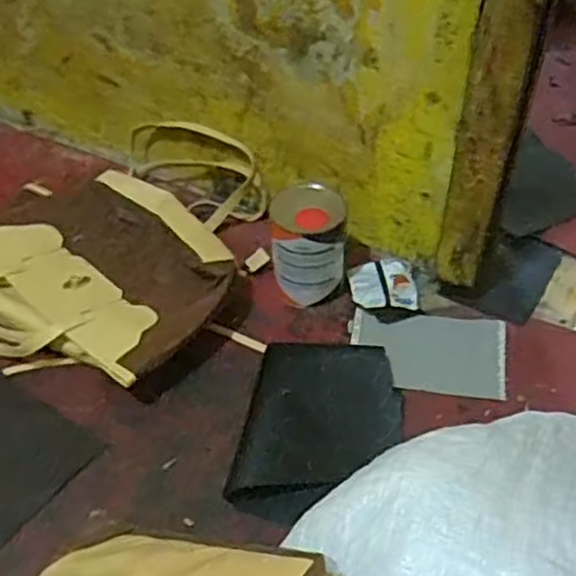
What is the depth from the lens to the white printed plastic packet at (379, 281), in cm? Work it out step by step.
Opposite edges: (348, 285), (416, 285)
True size across the line of sight ≈ 9.3 cm
Apparent size = 416 − 348 = 68 px
Focal length ≈ 700 px
Distance from the camera = focal length × true size / apparent size = 700 × 9.3 / 68 = 95.7 cm
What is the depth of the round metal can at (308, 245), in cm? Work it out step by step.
Opposite edges: (308, 182), (308, 306)
True size across the line of sight ≈ 16.3 cm
Apparent size = 306 − 182 = 124 px
Distance from the camera = focal length × true size / apparent size = 700 × 16.3 / 124 = 92.0 cm
